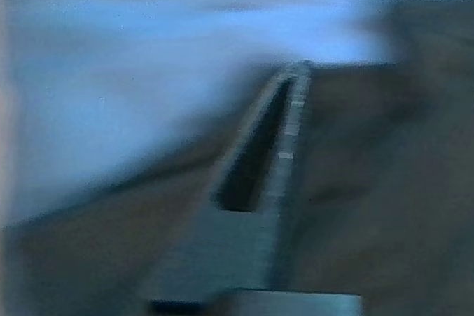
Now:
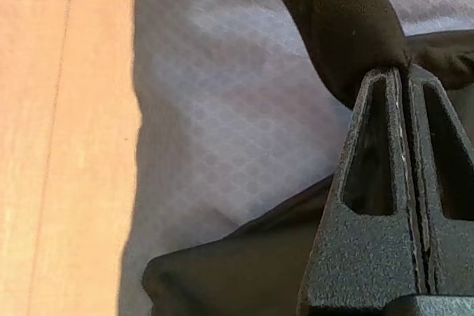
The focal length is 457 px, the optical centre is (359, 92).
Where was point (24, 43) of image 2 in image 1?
out of view
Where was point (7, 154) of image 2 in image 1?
out of view
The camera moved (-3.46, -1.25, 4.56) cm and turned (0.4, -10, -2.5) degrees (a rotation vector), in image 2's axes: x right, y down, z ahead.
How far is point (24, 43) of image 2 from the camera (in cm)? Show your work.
In image 1: out of view, so can't triangulate
Estimated depth ≈ 80.6 cm
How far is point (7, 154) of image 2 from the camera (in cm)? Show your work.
In image 1: out of view, so can't triangulate
Estimated depth ≈ 77.6 cm
